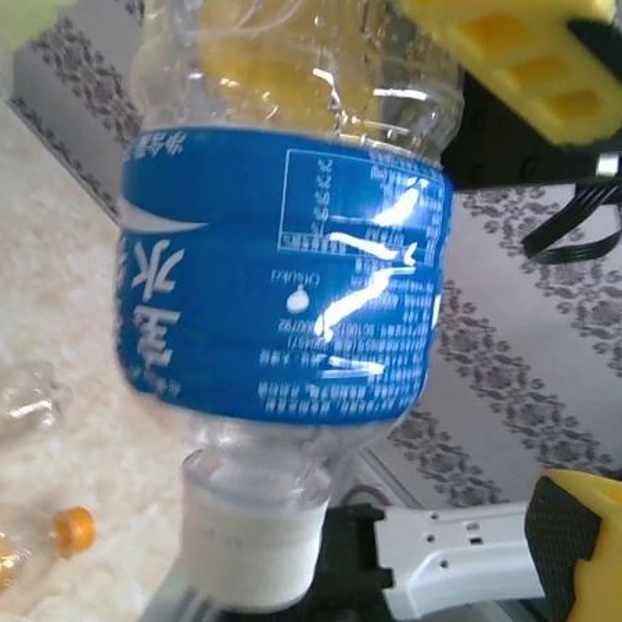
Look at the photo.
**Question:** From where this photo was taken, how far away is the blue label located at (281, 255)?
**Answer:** Maybe 8 centimetres.

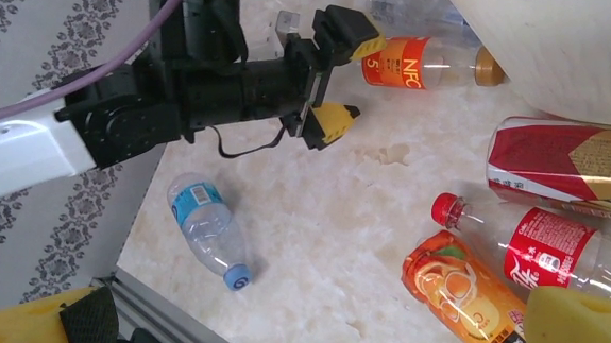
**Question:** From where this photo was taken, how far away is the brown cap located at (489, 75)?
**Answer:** Maybe 41 centimetres.

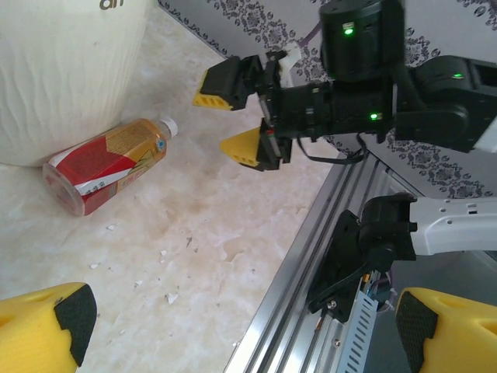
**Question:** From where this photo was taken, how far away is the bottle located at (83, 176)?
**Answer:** Maybe 33 centimetres.

